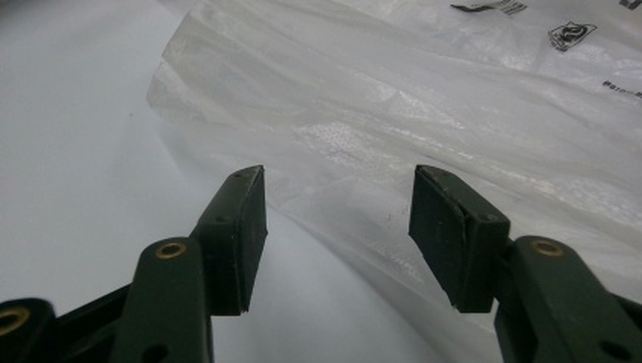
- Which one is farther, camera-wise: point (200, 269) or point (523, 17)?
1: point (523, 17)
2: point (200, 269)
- 1
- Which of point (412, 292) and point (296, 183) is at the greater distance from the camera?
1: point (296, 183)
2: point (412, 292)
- 1
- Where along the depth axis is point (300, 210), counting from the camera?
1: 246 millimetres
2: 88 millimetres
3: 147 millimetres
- 3
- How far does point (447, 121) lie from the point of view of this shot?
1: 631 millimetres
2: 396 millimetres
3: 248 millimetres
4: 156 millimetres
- 4
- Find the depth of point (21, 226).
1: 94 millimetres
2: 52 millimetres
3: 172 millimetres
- 3
